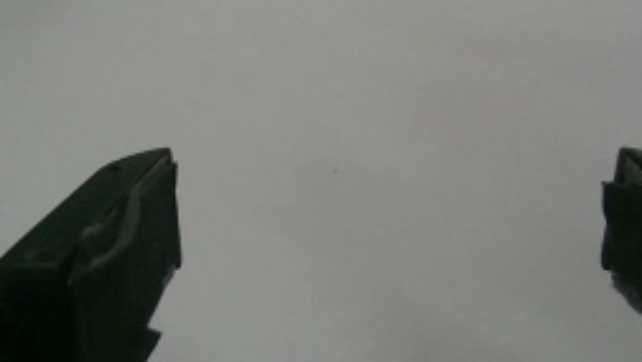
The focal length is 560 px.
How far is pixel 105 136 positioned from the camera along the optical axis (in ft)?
0.841

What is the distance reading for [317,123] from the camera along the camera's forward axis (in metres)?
0.226

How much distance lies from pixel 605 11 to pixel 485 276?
0.121 metres

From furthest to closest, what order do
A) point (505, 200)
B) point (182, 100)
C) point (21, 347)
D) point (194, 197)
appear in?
point (182, 100)
point (194, 197)
point (505, 200)
point (21, 347)

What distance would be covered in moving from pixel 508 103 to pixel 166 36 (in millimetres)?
170

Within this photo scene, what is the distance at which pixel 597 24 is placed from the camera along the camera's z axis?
0.211 meters

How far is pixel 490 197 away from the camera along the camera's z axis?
0.190 m

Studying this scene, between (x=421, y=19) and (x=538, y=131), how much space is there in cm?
7.5

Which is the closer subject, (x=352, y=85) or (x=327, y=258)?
(x=327, y=258)

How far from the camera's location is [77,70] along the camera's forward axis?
0.933 feet

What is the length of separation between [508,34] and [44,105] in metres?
0.223

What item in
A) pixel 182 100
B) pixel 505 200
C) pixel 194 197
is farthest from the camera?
pixel 182 100

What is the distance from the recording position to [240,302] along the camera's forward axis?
0.198 metres

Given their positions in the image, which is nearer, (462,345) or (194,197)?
(462,345)

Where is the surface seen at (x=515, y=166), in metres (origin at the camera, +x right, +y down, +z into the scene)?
(0.069, -0.005, 0.192)

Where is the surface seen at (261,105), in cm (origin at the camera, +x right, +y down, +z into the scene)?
(-2.5, -3.3, 23.9)

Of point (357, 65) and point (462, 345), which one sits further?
point (357, 65)

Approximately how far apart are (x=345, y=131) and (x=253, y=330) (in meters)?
0.082

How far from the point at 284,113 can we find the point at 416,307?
0.099m

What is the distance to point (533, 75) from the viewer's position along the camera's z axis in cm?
20.8

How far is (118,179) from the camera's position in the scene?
3.40 inches

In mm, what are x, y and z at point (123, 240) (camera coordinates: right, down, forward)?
(-27, 8, 77)

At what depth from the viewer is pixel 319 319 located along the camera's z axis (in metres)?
0.187
